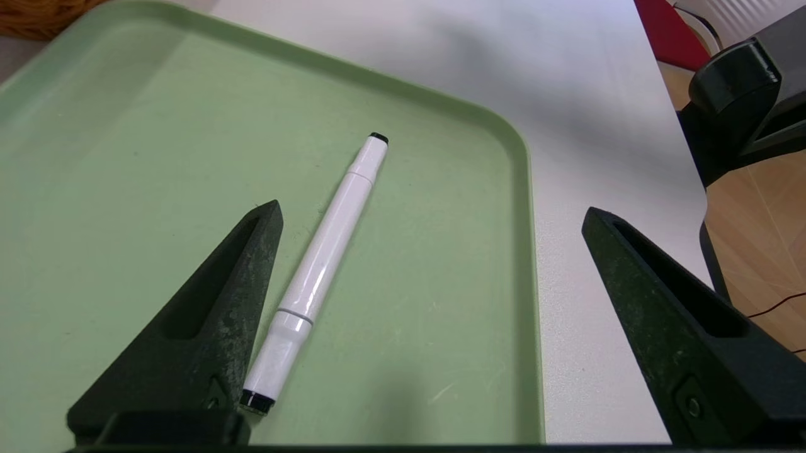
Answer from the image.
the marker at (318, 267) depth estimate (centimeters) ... 18
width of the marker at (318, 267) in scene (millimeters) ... 16
